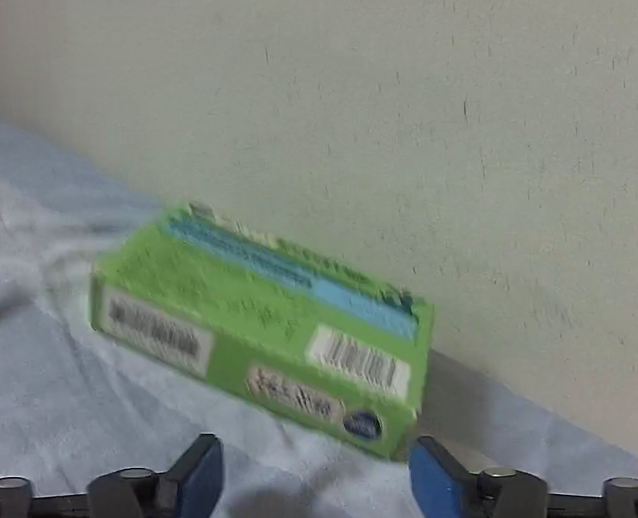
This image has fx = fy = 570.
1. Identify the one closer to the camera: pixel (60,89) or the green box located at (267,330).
The green box located at (267,330)
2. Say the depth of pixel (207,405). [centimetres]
Approx. 20.1 cm
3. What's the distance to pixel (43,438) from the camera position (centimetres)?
Approx. 16.3 cm
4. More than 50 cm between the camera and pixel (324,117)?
No
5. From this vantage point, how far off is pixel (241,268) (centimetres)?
Approx. 23.6 cm
